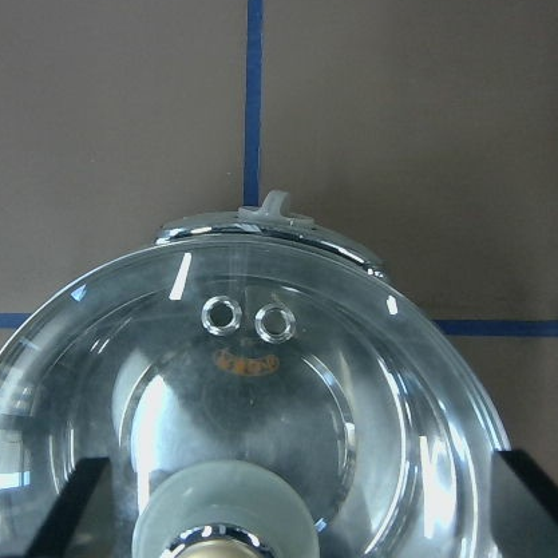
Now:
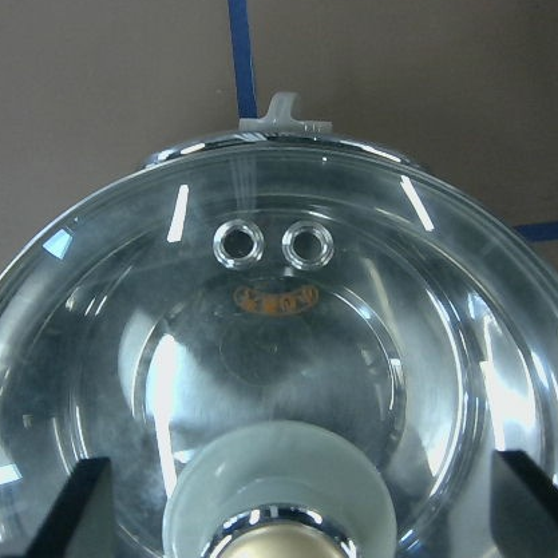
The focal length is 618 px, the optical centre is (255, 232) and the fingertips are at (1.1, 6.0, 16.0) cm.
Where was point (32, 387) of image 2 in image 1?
[42, 408]
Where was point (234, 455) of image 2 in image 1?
[198, 483]
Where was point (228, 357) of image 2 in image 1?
[204, 405]
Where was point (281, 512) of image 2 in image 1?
[228, 531]
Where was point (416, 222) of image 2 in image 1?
[366, 314]
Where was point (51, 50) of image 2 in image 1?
[91, 121]
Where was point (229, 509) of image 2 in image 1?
[188, 524]
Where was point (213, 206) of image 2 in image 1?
[207, 280]
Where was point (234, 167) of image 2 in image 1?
[227, 252]
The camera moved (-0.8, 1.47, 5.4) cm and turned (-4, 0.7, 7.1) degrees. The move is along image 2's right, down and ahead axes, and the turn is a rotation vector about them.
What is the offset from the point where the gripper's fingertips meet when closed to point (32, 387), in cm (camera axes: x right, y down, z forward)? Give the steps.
In image 1: (42, 408)
Lens distortion: small
Corrected for the turn = (42, 408) rotated by (4, -0.7, -7.1) degrees = (58, 388)
Shift in x = 58 - 32 = 26 px
Pixels from centre = 58 - 255 = -197 px
Depth = (focal length * move right - pixels from centre * move ahead) / shift = (618 * (-0.8) - (-197) * 5.4) / 26 = (-494.4 - (-1063.8)) / 26 = 569.4 / 26 = 21.9 cm
Right of the camera = (x - centre x) * depth / focal length = (32 - 255) * 21.9 / 618 = -7.9 cm
Down from the camera = (y - centre y) * depth / focal length = (387 - 232) * 21.9 / 618 = 5.5 cm
From the fingertips = (right, down, depth) - fingertips = (-7.9, 5.5, 21.9) - (1.1, 6.0, 16.0) = (-9.0, -0.5, 5.9) cm
Would closing now pinch that exact spot? no
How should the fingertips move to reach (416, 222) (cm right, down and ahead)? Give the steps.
In image 1: (366, 314)
Lens distortion: small
Corrected for the turn = (366, 314) rotated by (4, -0.7, -7.1) degrees = (364, 257)
Shift in x = 364 - 416 = -52 px
Pixels from centre = 364 - 255 = 109 px
Depth = (focal length * move right - pixels from centre * move ahead) / shift = (618 * (-0.8) - 109 * 5.4) / (-52) = (-494.4 - 588.6) / (-52) = -1083 / (-52) = 20.8 cm
Right of the camera = (x - centre x) * depth / focal length = (416 - 255) * 20.8 / 618 = 5.4 cm
Down from the camera = (y - centre y) * depth / focal length = (222 - 232) * 20.8 / 618 = -0.3 cm
From the fingertips = (right, down, depth) - fingertips = (5.4, -0.3, 20.8) - (1.1, 6.0, 16.0) = (4.3, -6.3, 4.8) cm
Would closing now pinch that exact spot? no
